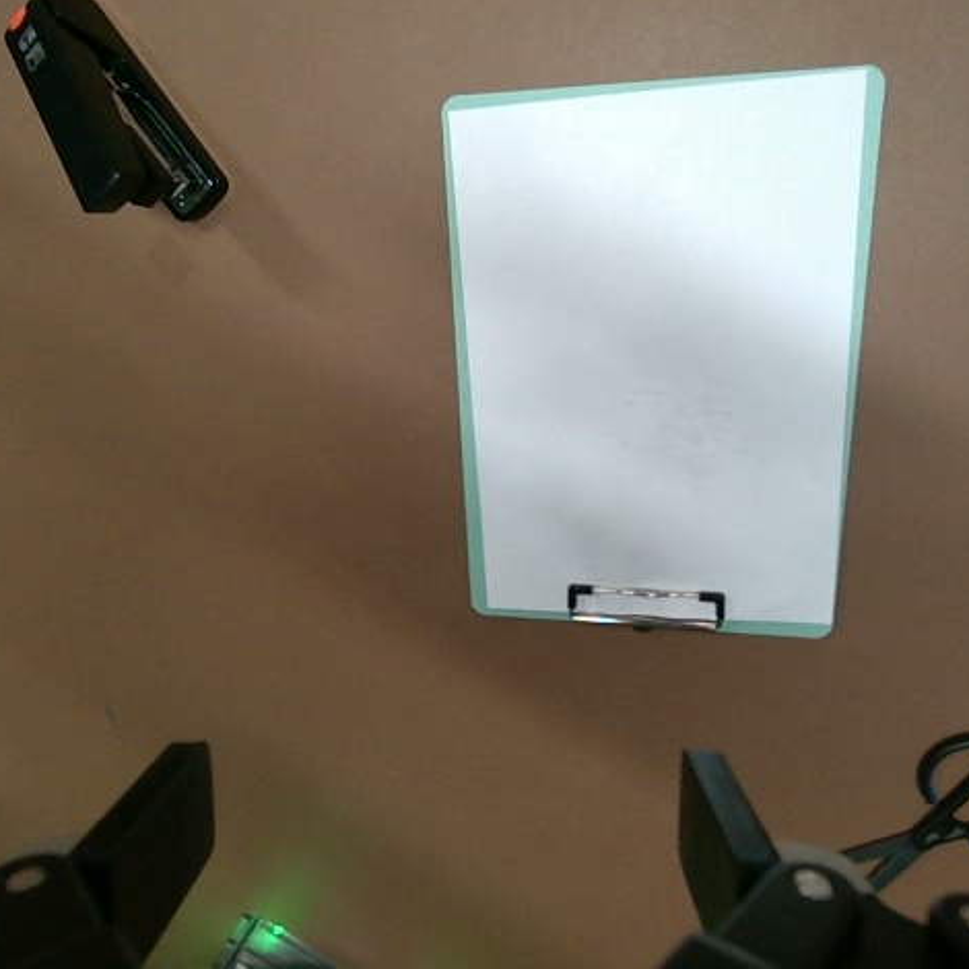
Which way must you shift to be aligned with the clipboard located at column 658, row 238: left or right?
right

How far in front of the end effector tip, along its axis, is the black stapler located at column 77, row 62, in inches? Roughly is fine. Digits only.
11

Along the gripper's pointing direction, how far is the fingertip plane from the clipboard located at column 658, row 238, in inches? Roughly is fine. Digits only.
11

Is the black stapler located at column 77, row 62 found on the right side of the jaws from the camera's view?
No.

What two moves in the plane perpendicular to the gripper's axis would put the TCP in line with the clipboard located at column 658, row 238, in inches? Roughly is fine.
4 to the right, then 6 up

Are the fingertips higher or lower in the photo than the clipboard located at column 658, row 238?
Lower.

